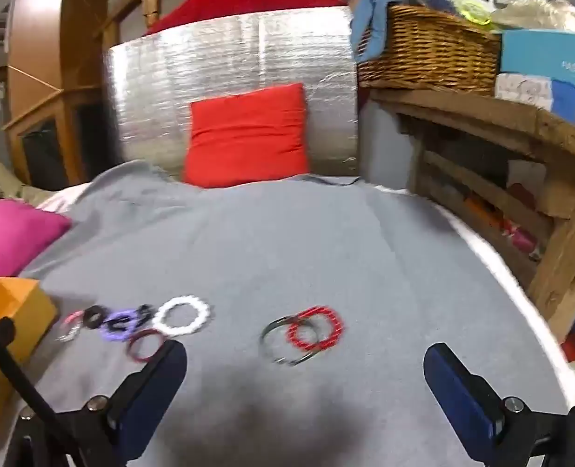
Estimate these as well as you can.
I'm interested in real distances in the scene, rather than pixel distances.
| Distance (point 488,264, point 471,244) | 3 inches |
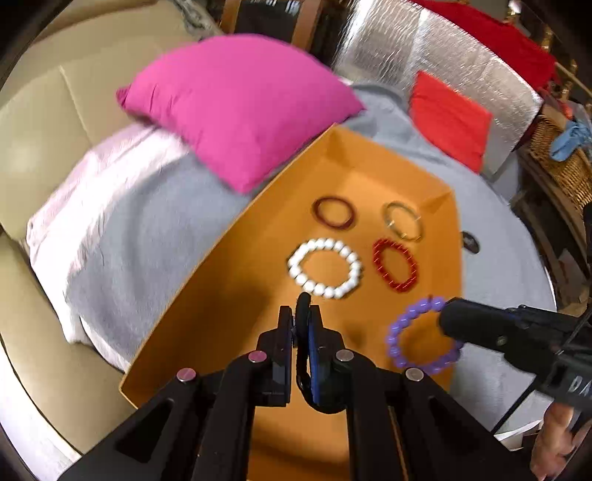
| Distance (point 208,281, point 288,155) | 7 inches |
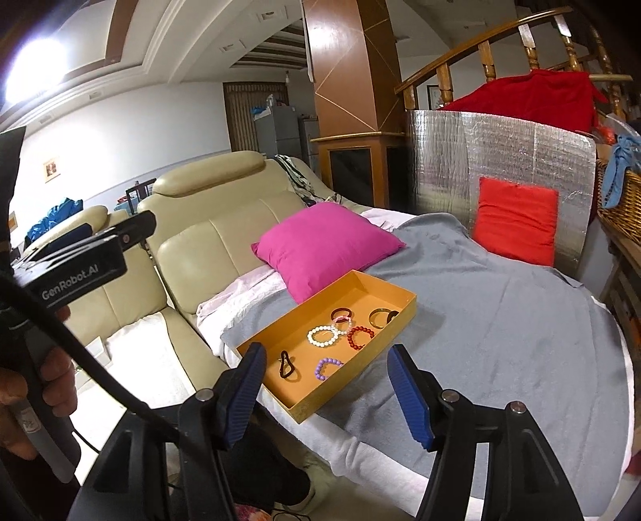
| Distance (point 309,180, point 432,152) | 26 inches |
